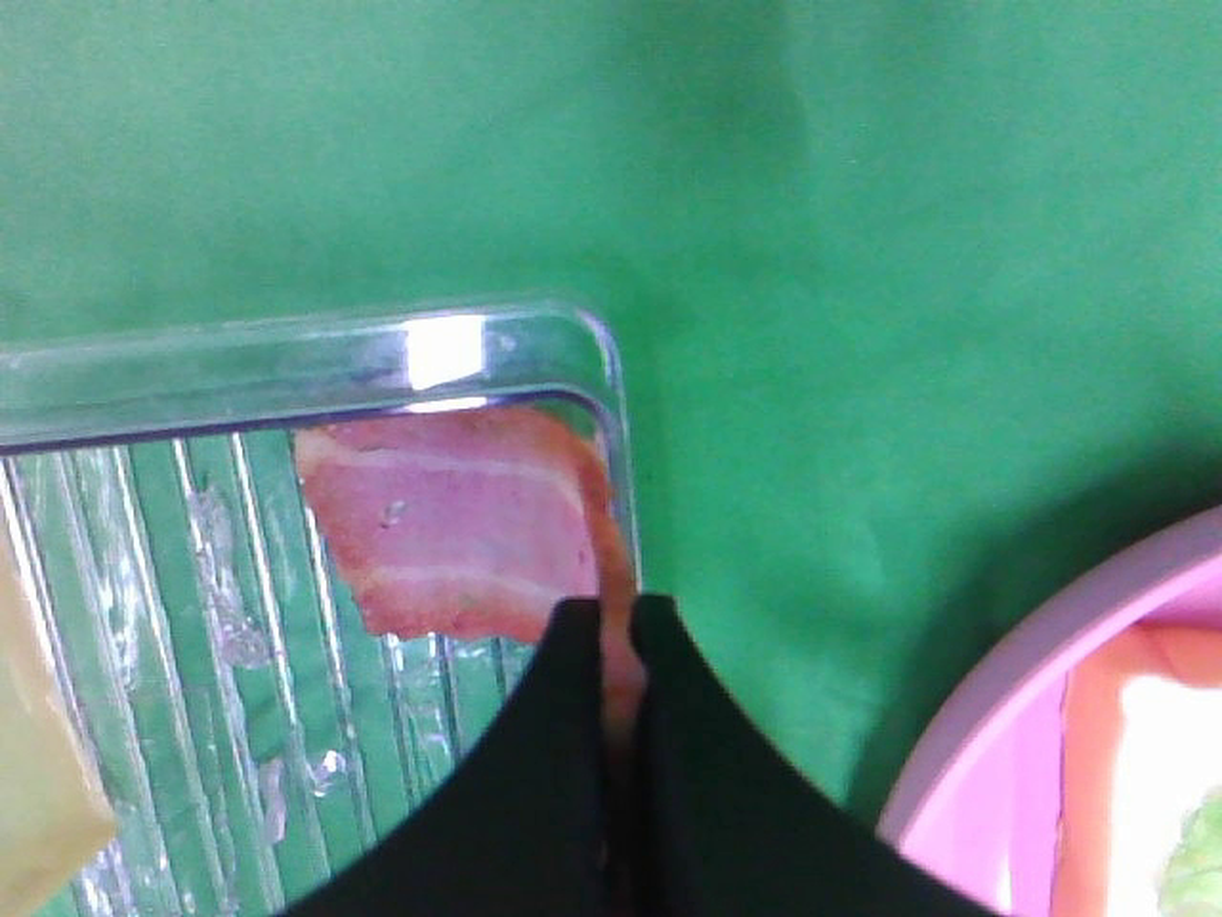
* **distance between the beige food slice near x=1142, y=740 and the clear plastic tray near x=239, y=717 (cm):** 17.3
